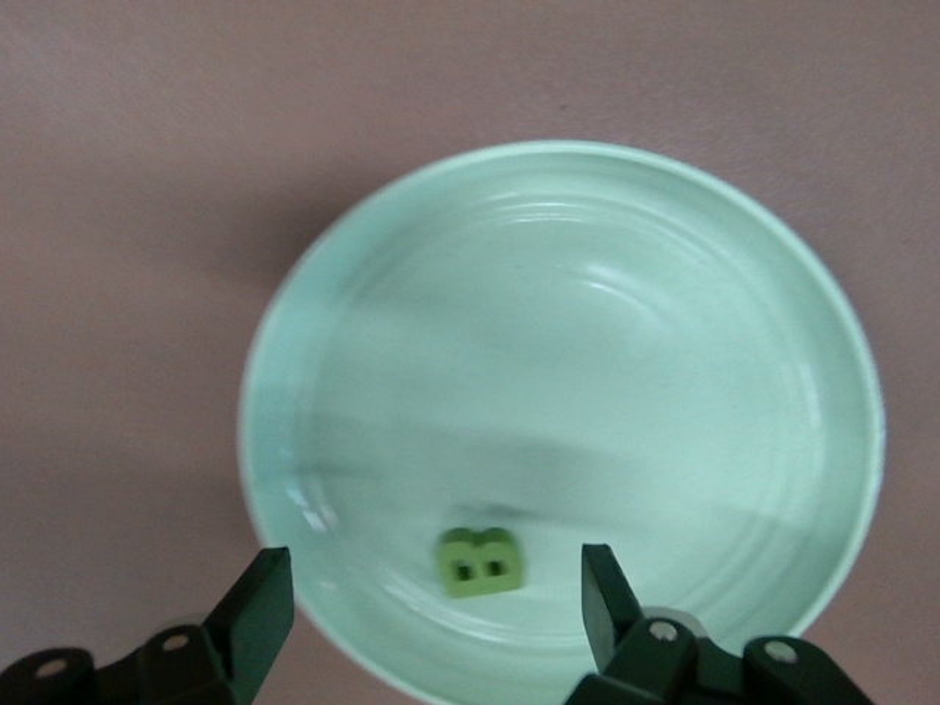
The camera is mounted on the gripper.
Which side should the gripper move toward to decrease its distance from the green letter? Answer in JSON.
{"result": "right"}
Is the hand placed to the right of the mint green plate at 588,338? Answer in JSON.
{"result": false}
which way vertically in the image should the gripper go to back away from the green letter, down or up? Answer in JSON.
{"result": "up"}
